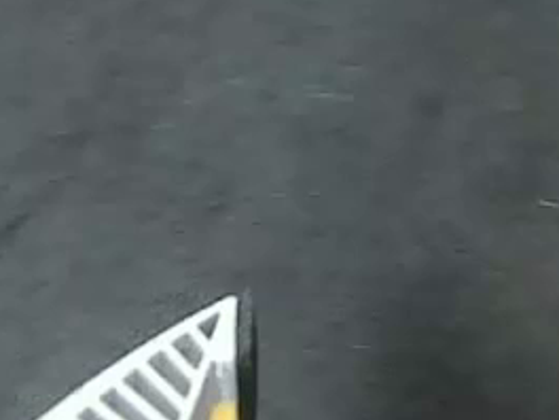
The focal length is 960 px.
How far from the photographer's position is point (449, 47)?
6.66 inches

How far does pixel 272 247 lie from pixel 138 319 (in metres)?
0.026

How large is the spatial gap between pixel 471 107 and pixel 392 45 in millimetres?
18

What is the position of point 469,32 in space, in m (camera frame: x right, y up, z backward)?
(0.034, 0.031, -0.169)

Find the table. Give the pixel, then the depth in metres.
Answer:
(278,1), 0.171 metres

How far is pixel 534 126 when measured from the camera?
0.168 metres

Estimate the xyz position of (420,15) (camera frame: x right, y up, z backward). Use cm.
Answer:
(2.5, 3.4, -17.0)

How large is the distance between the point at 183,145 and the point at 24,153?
28 mm

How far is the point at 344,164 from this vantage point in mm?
168

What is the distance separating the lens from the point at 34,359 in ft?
0.546

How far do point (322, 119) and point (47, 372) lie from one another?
6.4 cm

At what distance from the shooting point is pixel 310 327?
16.6 centimetres

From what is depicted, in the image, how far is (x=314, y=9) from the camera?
17.1cm

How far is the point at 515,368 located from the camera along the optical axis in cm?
16.4

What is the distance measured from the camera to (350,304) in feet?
0.543
